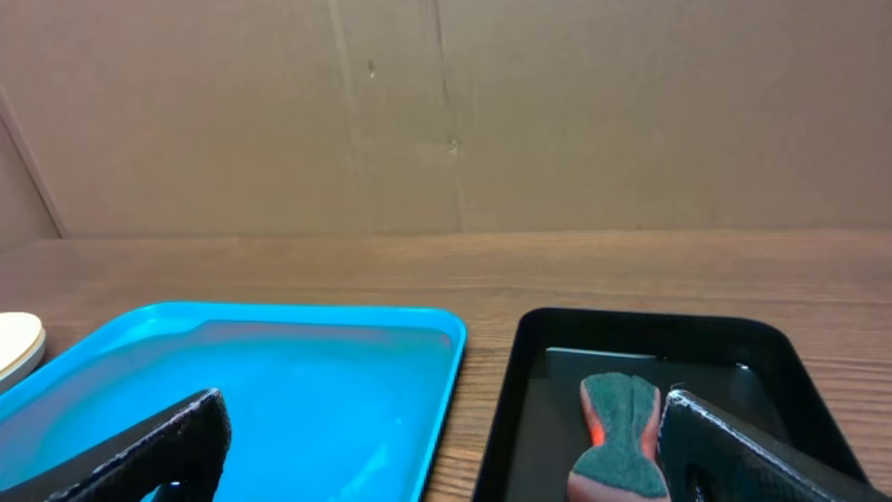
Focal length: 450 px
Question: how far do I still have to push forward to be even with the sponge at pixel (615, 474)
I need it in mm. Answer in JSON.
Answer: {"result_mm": 104}

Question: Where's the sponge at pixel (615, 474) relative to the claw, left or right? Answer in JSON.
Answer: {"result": "right"}

